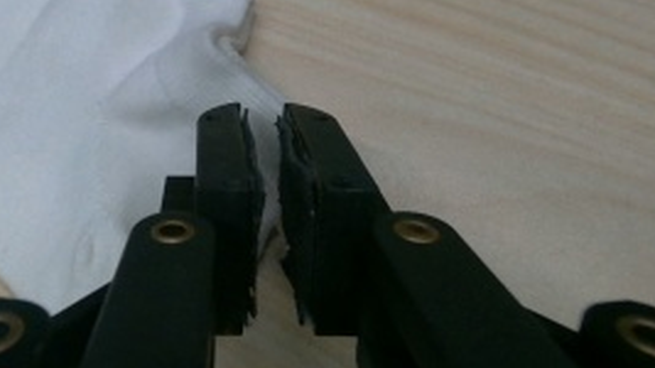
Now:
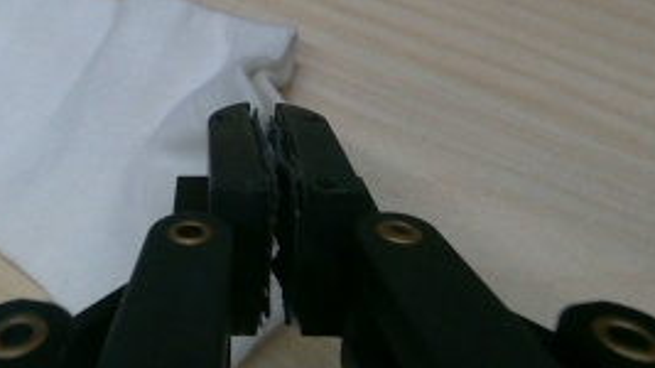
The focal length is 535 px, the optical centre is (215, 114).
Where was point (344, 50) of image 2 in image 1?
out of view
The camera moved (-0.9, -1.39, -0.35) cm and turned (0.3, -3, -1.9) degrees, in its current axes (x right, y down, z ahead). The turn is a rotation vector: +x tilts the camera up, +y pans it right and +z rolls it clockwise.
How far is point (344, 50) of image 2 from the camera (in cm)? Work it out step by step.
Match in image 1: out of view, so can't triangulate
Depth by eye ~ 14.7 cm
